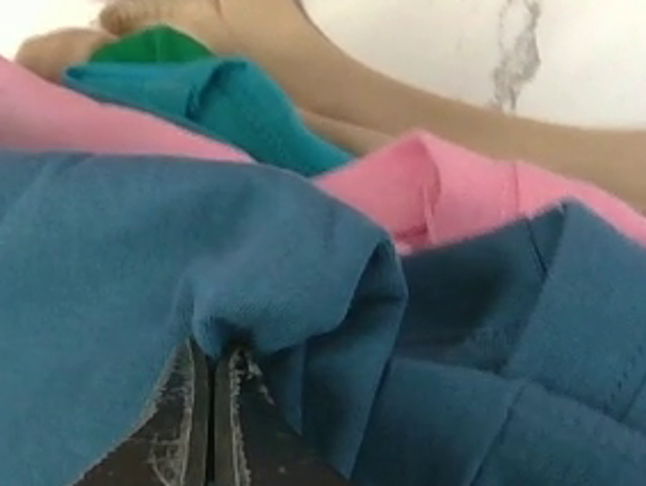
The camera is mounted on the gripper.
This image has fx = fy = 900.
the flat tan cloth at column 642, row 165 camera range = 23.1 cm
distance camera to pixel column 501, row 450 = 12.7 cm
farther object (pixel column 535, row 393 | pixel column 149, row 149) = pixel column 149, row 149
farther object (pixel column 172, row 331 | pixel column 370, row 90) = pixel column 370, row 90
